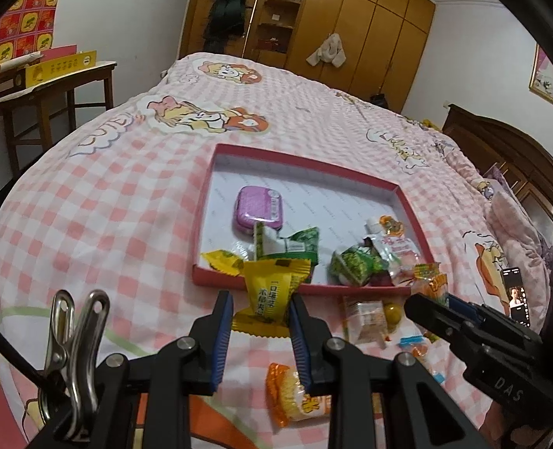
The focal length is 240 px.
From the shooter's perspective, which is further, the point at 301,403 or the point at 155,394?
the point at 301,403

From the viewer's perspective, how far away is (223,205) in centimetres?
24.9

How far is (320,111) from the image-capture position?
811 mm

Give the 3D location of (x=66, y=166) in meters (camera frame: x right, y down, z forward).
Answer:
(-0.243, -0.074, 0.191)

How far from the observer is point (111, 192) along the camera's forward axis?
20.6 cm

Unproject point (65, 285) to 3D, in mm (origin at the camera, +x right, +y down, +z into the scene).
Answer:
(-176, 49, 136)

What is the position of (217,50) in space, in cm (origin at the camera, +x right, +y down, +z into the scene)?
(-70.2, -228.8, 242.7)

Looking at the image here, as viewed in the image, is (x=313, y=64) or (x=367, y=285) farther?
(x=313, y=64)

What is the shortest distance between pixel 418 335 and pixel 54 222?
1.312 ft

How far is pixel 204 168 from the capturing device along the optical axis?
0.271 meters

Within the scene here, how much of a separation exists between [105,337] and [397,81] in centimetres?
335.7

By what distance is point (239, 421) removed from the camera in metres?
0.123

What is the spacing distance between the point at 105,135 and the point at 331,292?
0.346m

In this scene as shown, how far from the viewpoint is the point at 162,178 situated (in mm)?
240

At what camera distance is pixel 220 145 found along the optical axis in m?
0.273

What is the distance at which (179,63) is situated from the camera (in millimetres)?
803

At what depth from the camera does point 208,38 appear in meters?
2.290

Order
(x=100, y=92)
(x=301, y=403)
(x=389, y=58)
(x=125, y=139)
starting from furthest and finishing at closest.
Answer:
(x=389, y=58) > (x=100, y=92) > (x=125, y=139) > (x=301, y=403)

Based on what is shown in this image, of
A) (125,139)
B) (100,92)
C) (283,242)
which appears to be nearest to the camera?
(283,242)

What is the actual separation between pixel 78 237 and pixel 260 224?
0.174 meters

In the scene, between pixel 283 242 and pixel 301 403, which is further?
pixel 283 242

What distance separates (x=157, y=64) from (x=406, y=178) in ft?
9.322

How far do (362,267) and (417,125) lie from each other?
1.586 m
